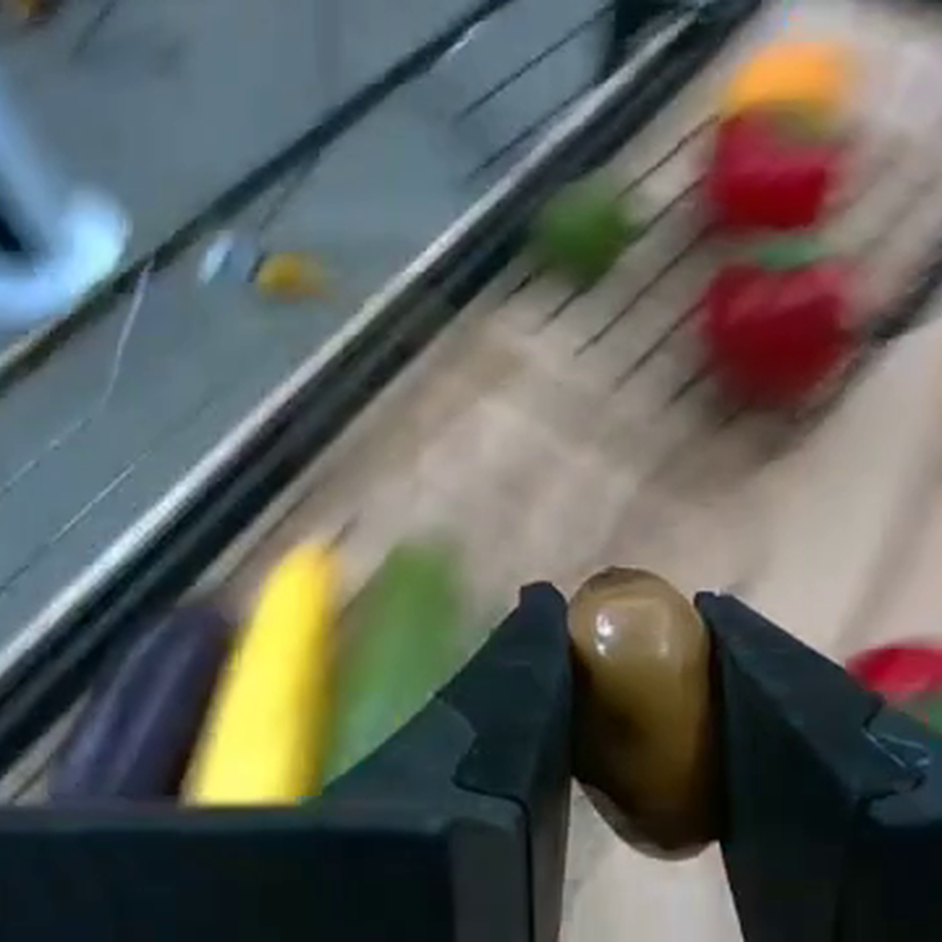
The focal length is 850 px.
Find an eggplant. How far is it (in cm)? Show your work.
Pixel: (150, 702)
Edges: (97, 691), (198, 729)
Apparent span = sqrt((198 - 97)^2 + (729 - 691)^2) = 108 px
True span ≈ 3.5 cm
Depth = focal length * true span / apparent span = 850 * 3.5 / 108 = 27.5 cm
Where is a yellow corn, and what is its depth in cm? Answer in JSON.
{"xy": [270, 686], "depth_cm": 28.3}
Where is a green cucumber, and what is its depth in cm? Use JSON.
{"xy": [401, 650], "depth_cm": 28.8}
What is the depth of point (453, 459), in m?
0.375
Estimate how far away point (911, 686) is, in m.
0.260
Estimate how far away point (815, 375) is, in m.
0.355
